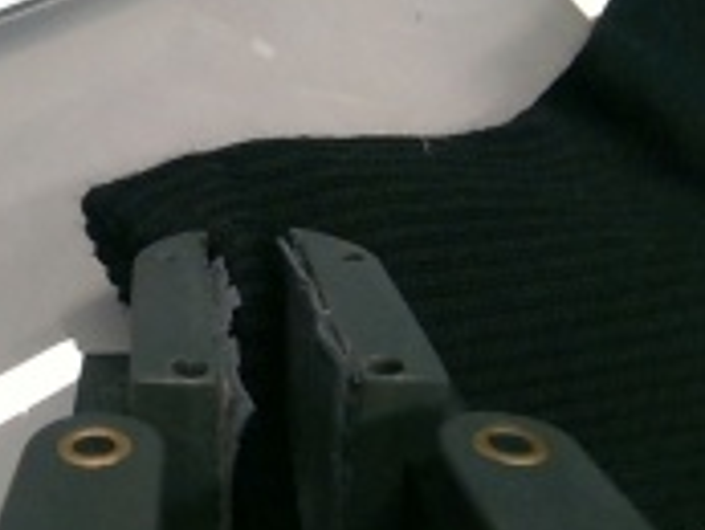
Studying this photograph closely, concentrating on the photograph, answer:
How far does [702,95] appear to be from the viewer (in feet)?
0.598

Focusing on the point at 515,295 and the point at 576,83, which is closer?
the point at 515,295

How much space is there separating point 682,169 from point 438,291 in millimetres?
67

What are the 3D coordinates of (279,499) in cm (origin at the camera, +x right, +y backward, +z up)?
(-0.8, -9.9, -2.6)

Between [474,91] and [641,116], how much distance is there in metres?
0.030

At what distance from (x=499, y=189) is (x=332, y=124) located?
32 millimetres

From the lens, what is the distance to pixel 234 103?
0.155 metres

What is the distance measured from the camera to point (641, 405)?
0.439ft

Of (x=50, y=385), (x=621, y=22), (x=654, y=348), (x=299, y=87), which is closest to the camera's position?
(x=50, y=385)

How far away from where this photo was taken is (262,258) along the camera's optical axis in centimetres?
11.6

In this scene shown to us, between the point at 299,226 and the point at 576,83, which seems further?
the point at 576,83

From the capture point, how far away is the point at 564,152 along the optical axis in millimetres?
165

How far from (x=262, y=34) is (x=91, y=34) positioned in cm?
3.2

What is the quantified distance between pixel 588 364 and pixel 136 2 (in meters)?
0.098

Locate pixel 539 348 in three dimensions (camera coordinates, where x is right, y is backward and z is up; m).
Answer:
(0.025, -0.132, -0.012)

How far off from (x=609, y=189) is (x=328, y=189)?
0.188ft

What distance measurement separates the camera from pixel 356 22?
174mm

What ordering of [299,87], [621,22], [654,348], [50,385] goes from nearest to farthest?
[50,385] → [654,348] → [299,87] → [621,22]

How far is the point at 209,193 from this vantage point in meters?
0.117

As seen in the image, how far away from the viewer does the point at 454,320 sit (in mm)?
128

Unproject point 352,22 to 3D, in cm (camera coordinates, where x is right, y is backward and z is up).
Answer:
(-0.1, -17.3, 4.7)

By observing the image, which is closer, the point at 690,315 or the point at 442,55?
the point at 690,315

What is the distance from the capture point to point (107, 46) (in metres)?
0.151
